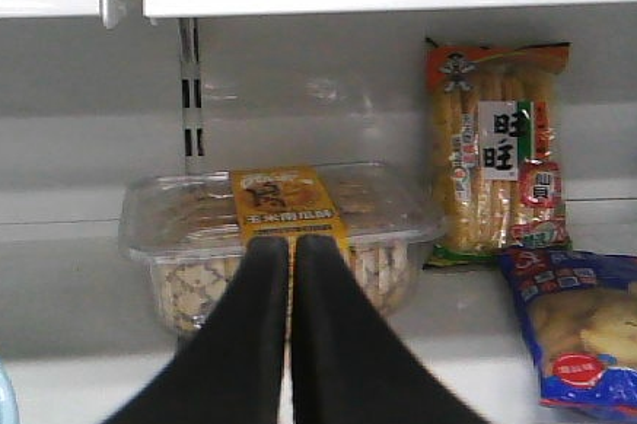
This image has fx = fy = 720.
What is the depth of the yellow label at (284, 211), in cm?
53.4
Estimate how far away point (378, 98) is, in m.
0.680
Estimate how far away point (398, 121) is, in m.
0.686
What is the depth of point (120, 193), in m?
0.692
